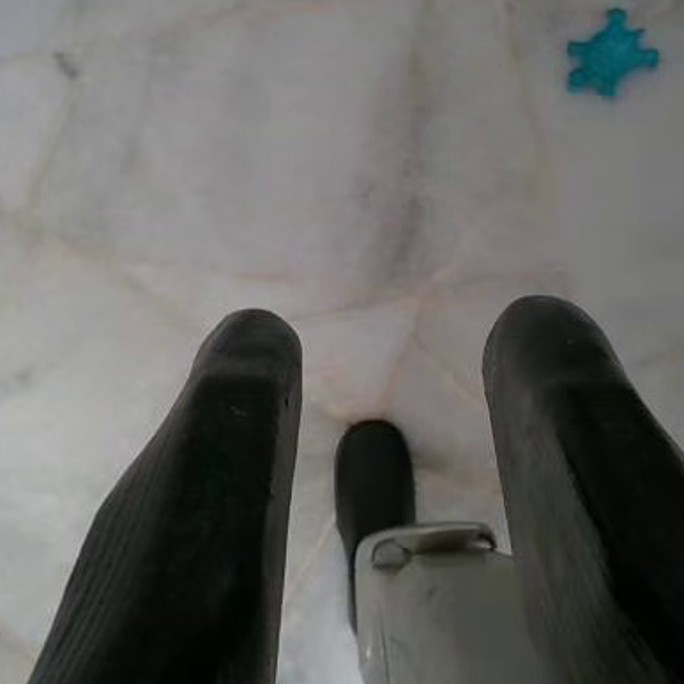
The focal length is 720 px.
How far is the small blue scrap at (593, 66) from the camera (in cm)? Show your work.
Real size ≈ 9.3 cm
Edge pixels: (567, 87), (642, 30)
Size in the image = √((642 - 567)² + (87 - 30)²) = 94 px
Distance from the camera = focal length · real size / size in the image = 720 · 9.3 / 94 = 71.2 cm
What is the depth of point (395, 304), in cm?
65.6
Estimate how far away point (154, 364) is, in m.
0.649
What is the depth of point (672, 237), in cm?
66.7
